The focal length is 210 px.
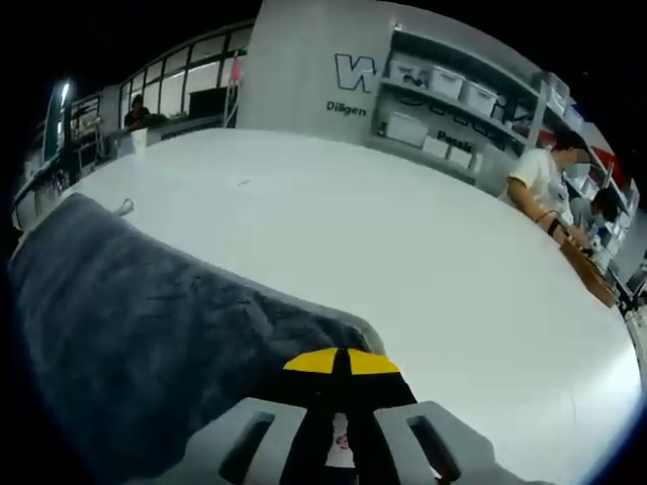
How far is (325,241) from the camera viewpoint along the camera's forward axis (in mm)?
210

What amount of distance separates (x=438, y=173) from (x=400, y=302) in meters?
0.696

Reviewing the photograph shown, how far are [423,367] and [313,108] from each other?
2642 millimetres

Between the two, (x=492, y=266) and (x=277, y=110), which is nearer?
(x=492, y=266)

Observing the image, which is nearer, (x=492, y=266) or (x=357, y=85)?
(x=492, y=266)

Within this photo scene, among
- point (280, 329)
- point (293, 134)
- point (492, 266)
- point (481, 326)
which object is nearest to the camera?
point (280, 329)

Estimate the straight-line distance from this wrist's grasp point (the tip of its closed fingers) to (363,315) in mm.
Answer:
24

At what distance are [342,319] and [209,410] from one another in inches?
3.98

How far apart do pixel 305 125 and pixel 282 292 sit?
2589 millimetres

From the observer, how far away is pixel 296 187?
12.12 inches

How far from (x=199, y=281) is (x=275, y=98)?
2.699 meters

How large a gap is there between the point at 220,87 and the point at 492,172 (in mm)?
3447

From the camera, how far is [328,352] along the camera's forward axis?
0.099m

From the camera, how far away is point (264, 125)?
7.248 feet

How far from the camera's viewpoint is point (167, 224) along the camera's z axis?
0.605ft

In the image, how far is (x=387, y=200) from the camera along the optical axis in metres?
0.333

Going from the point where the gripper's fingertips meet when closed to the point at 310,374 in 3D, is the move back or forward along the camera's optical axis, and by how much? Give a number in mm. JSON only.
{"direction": "back", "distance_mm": 47}

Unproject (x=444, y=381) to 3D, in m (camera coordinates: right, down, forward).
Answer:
(0.073, 0.086, 0.110)

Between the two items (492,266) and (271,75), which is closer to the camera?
(492,266)

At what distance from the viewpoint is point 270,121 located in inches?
85.87

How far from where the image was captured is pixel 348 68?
68.12 inches

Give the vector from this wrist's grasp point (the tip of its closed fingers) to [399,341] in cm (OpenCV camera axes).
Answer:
(3.3, 0.6, 0.7)

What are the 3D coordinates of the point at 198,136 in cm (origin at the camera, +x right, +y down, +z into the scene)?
(-52.6, -44.5, 61.6)

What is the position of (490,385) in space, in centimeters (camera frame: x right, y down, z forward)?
(11.8, 10.1, 10.5)

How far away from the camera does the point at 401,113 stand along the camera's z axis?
1910mm

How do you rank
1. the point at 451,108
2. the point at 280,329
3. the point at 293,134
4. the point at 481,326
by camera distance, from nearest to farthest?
the point at 280,329 < the point at 481,326 < the point at 293,134 < the point at 451,108

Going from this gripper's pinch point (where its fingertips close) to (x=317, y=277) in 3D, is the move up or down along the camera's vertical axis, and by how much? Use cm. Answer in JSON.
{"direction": "up", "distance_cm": 3.5}
